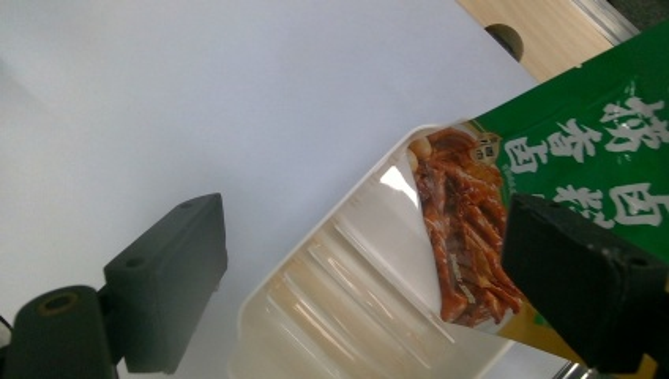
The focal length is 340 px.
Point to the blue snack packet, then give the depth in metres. This image doesn't seem to have a blue snack packet in it.
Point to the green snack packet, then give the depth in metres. column 583, row 149, 0.157 meters
